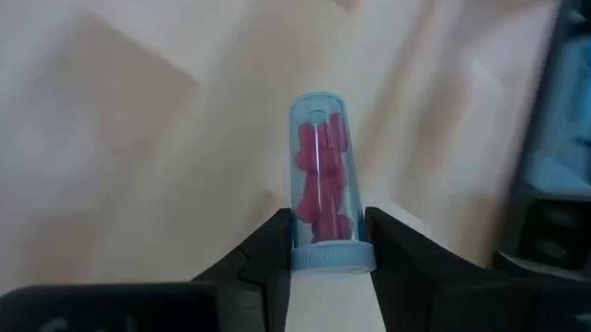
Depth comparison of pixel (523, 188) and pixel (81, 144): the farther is pixel (523, 188).
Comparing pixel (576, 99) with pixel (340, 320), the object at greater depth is pixel (576, 99).
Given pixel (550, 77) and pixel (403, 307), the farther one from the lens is pixel (550, 77).
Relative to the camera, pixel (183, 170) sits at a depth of 11.7cm.
